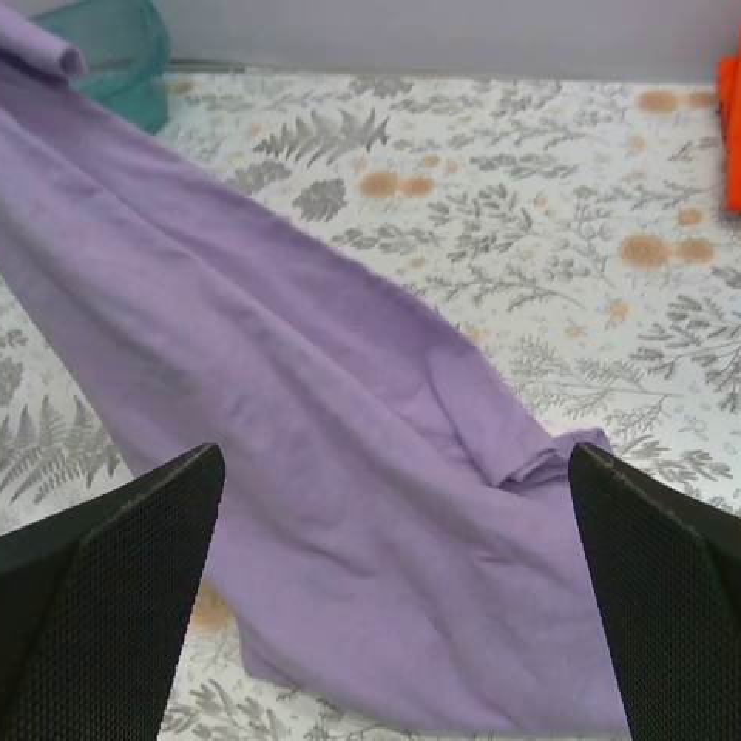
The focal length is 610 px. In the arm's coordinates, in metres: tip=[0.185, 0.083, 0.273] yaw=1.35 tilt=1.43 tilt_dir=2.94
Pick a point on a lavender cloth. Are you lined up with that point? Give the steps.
Lavender cloth: at (397, 567)
Going straight down, the gripper lands at: (474, 627)
Error right in the picture ~ -0.045 m
Error up in the picture ~ 0.035 m
Picture right, in the arm's axes = (cos(yaw), sin(yaw)) = (cos(1.35), sin(1.35)) = (0.219, 0.976)
Picture up, in the arm's axes = (-sin(yaw), cos(yaw)) = (-0.976, 0.219)
Move = error right * picture right + error up * picture up = -0.045 * (0.219, 0.976) + 0.035 * (-0.976, 0.219) = (-0.044, -0.036) m
New position = tip + move = (0.185, 0.083) + (-0.044, -0.036) = (0.141, 0.047) m
Distance to move = sqrt((-0.044)**2 + (-0.036)**2) = 0.057 m
Lined up (within 0.02 m)? 0.057 >= 0.02, so no
